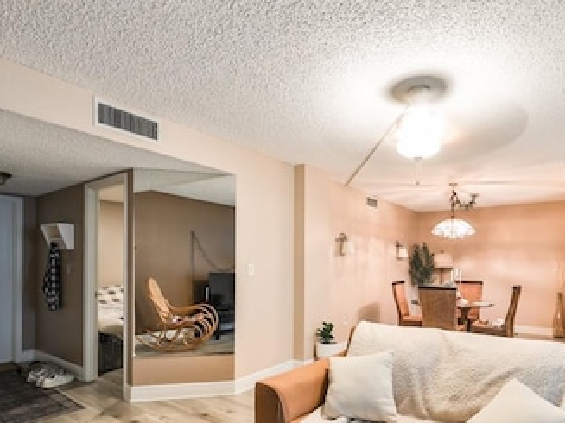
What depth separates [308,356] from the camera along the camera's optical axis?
158 inches

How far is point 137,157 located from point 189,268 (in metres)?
1.16

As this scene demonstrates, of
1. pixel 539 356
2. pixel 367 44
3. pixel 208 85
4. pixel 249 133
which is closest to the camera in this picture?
pixel 539 356

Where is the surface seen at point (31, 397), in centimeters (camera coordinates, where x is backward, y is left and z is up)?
(-362, 223, -178)

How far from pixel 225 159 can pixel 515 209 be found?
5299mm

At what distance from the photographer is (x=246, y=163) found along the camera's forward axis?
12.7 feet

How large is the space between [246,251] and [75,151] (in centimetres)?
158

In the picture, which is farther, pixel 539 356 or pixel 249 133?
pixel 249 133

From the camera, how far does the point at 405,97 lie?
2.47 m

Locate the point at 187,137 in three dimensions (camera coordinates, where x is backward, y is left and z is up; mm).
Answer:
(-3442, 726, 582)

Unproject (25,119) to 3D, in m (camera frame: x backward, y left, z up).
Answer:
(-2.73, 1.52, 0.51)

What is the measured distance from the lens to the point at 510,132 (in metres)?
2.91

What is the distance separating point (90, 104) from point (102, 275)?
2130 millimetres

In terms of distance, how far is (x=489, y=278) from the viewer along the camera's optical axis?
600cm

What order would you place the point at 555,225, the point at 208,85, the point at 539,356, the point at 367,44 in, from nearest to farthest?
the point at 539,356 < the point at 367,44 < the point at 208,85 < the point at 555,225

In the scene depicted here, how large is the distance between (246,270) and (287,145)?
4.30ft

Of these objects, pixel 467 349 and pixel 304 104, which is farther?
pixel 304 104

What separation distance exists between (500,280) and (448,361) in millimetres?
5242

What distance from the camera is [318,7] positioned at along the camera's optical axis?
5.90 ft

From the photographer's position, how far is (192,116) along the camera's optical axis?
3197 millimetres

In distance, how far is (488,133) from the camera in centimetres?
297

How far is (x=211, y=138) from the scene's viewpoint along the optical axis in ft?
11.9
